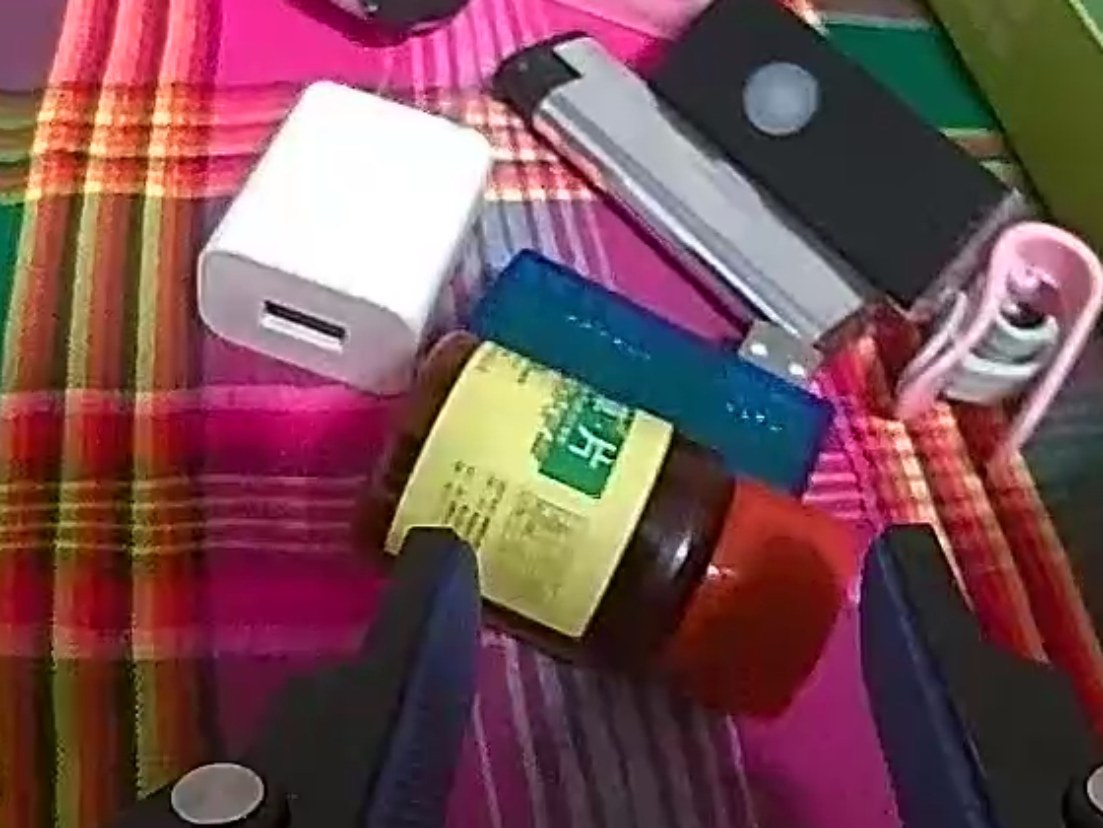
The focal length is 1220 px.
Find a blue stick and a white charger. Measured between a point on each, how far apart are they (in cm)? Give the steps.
Blue stick: at (666, 369), depth ≈ 16.8 cm
White charger: at (345, 235), depth ≈ 16.4 cm
Gap across the image ≈ 4.8 cm
Depth gap = 16.8 - 16.4 = 0.4 cm
Distance = √(gap across the image² + depth gap²) = √(4.8² + 0.4²) = 4.8 cm
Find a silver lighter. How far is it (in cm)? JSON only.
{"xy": [656, 182], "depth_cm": 20.3}
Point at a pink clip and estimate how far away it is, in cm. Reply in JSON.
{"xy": [1011, 324], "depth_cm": 20.4}
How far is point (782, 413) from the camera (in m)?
0.169
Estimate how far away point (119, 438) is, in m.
0.155
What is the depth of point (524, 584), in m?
0.133
